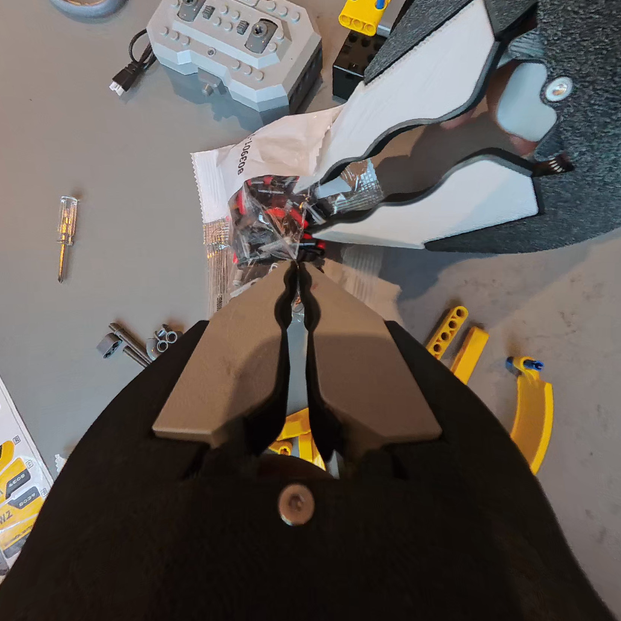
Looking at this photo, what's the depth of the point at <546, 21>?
0.078 meters
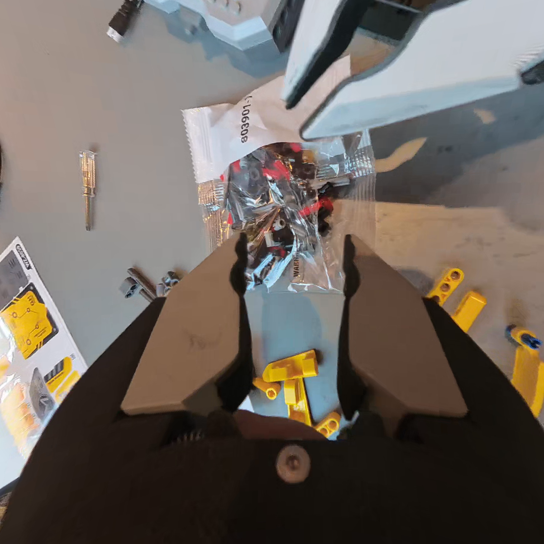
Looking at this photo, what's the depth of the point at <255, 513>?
0.046 meters
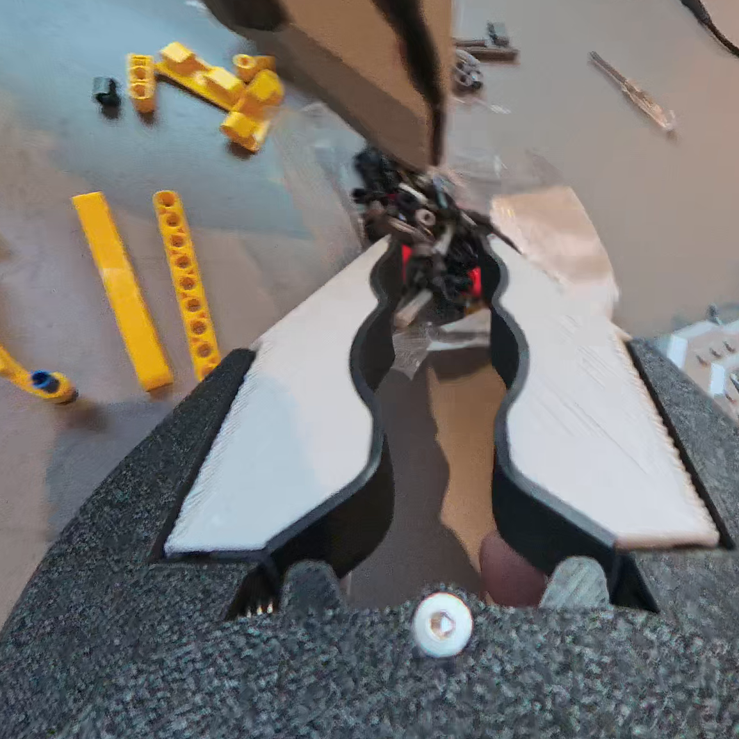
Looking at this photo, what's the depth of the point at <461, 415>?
0.196 meters
